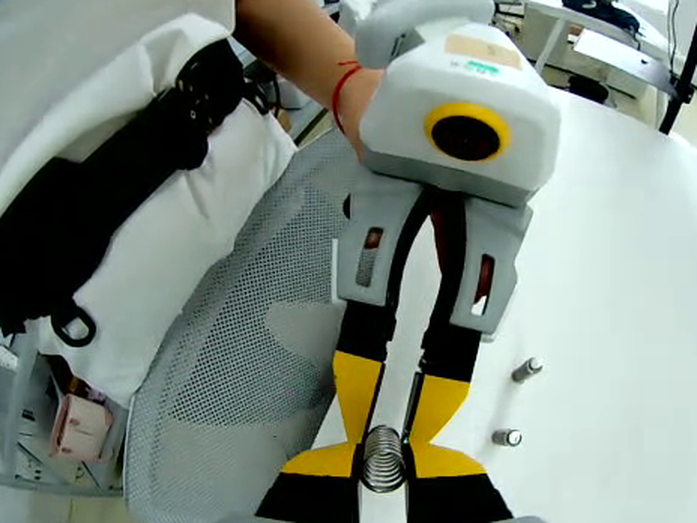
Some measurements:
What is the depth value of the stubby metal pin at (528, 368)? 23.2 cm
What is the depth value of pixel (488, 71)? 7.6 cm
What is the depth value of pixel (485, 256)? 13.1 cm
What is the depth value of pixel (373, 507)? 23.9 cm
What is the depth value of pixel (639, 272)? 28.9 cm
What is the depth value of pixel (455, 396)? 11.9 cm
